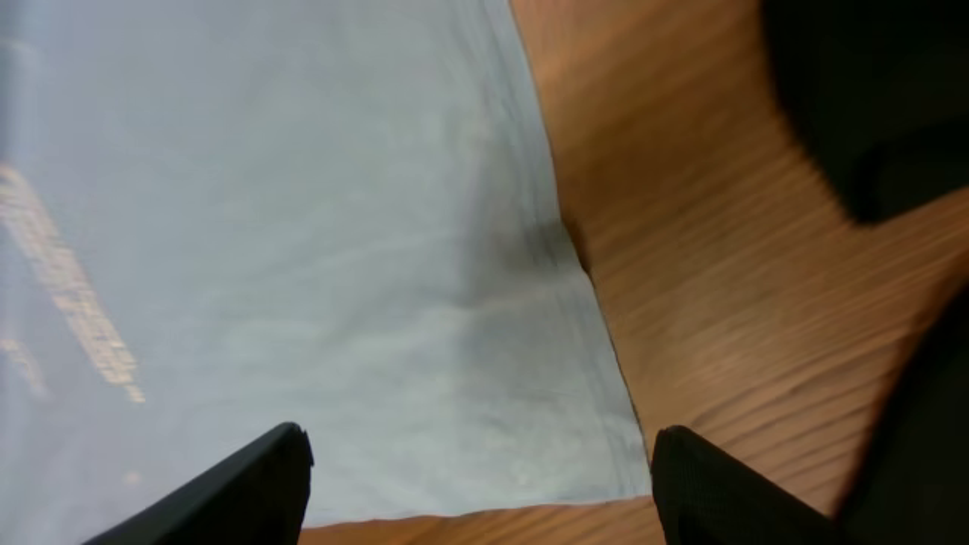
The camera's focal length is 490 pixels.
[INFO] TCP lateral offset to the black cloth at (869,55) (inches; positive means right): +5
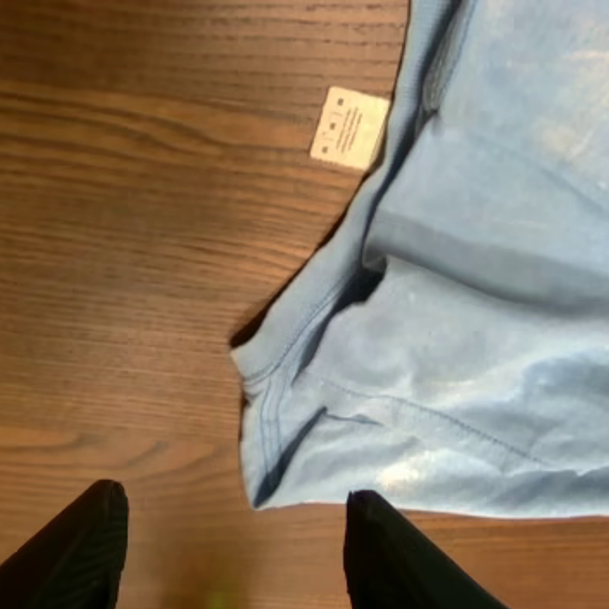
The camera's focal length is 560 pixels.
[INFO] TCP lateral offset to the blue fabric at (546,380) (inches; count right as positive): +6
